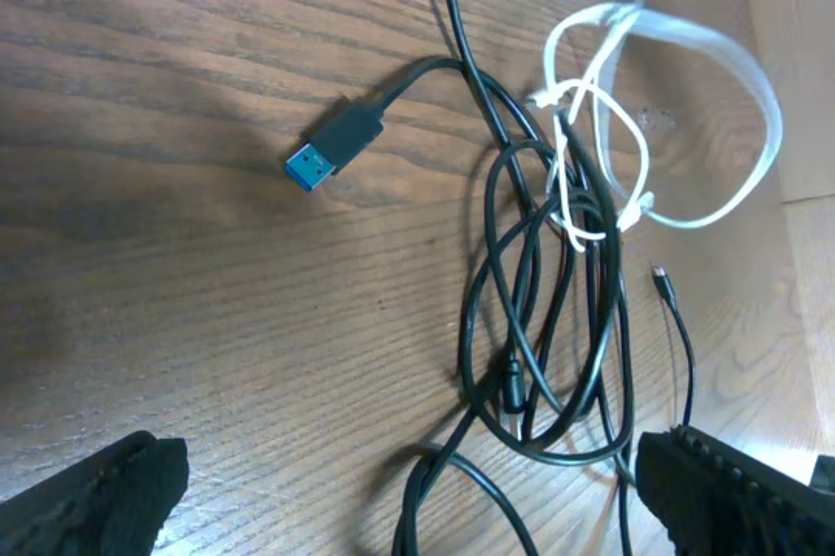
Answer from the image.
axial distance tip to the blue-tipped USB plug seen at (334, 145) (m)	0.106
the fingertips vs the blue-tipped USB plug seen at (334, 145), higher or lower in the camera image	lower
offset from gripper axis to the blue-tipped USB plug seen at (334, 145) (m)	0.027 left, then 0.037 up
